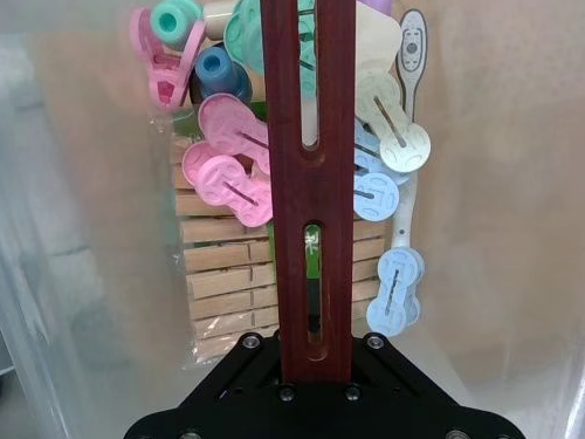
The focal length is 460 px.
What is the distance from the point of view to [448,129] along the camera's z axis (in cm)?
35.3

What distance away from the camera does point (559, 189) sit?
1.199 feet

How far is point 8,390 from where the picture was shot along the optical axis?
0.911 m

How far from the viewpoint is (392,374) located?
0.139 m

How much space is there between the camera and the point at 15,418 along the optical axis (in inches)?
36.26

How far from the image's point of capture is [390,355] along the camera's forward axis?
14.3 cm

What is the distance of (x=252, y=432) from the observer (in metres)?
0.110

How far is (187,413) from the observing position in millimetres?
115

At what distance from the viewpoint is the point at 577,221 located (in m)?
0.369
